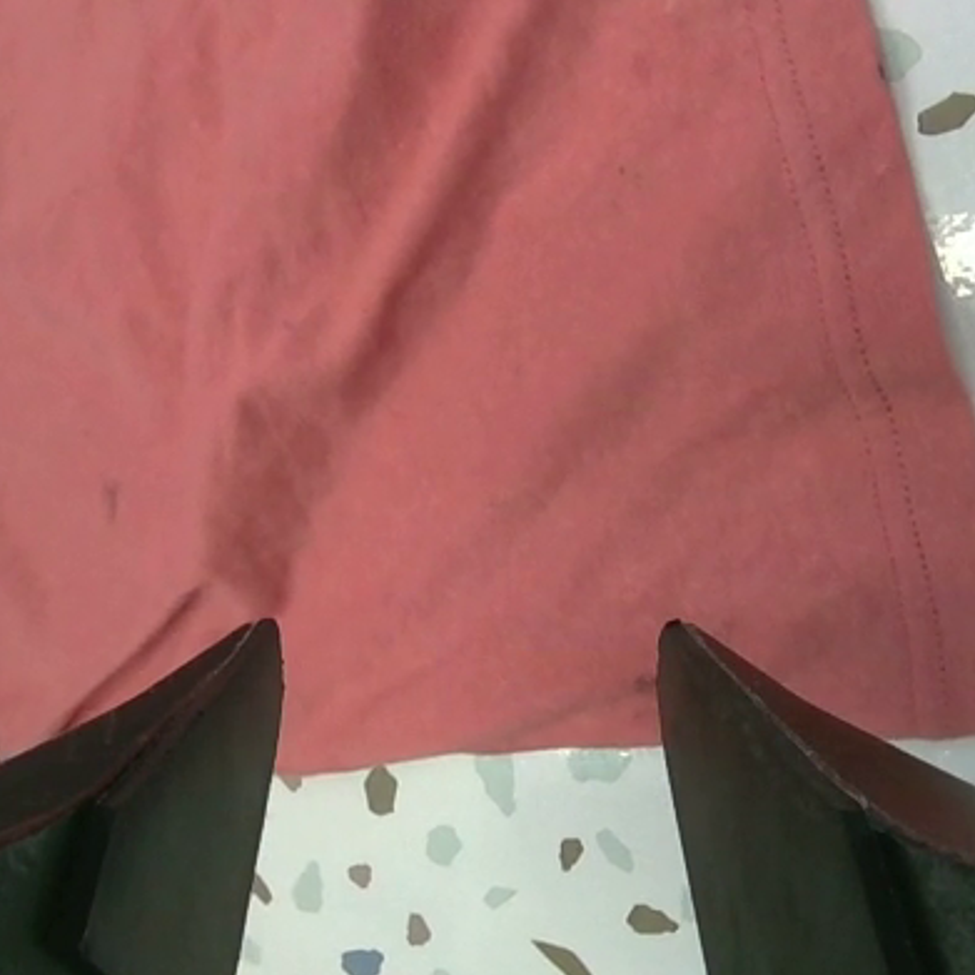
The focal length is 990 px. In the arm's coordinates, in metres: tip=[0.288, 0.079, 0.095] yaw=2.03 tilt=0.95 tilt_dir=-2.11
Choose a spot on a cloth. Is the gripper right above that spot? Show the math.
Cloth: pixel (432, 288)
Where the gripper would land: (702, 571)
Offset right in the picture ≈ -0.072 m
Offset up in the picture ≈ 0.066 m
Picture right, in the arm's axes = (cos(yaw), sin(yaw)) = (cos(2.03), sin(2.03)) = (-0.443, 0.896)
Picture up, in the arm's axes = (-sin(yaw), cos(yaw)) = (-0.896, -0.443)
Move = offset right * picture right + offset up * picture up = -0.072 * (-0.443, 0.896) + 0.066 * (-0.896, -0.443) = (-0.027, -0.094) m
Target = tip + move = (0.288, 0.079) + (-0.027, -0.094) = (0.261, -0.015) m
Distance to move = sqrt((-0.027)^2 + (-0.094)^2) = 0.098 m
Lined up (within 0.02 m)? 0.098 >= 0.02, so no
